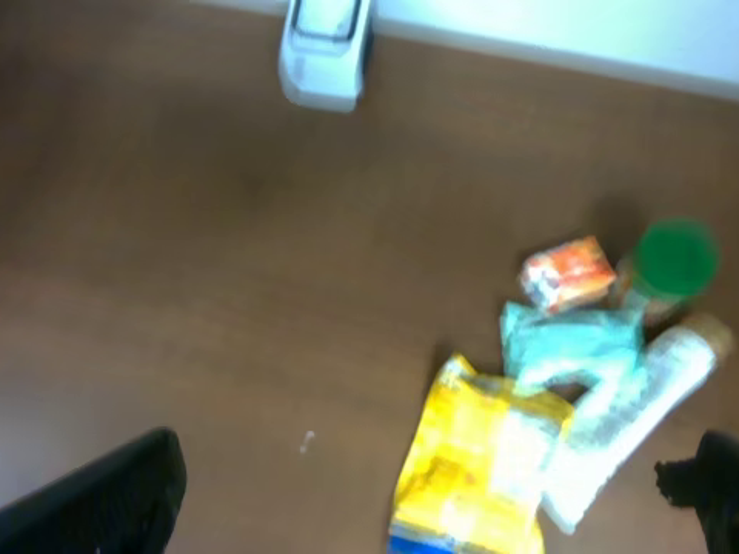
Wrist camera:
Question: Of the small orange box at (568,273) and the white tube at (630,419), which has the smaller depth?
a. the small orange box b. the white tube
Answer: b

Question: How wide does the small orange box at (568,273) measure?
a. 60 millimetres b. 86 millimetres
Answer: a

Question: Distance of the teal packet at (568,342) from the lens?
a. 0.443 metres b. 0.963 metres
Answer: a

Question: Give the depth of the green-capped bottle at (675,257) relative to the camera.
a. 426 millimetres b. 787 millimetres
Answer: a

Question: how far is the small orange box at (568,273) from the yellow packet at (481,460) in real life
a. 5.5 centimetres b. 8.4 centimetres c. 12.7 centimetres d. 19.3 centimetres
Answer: d

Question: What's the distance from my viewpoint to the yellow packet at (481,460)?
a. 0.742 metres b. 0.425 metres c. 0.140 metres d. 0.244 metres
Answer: b

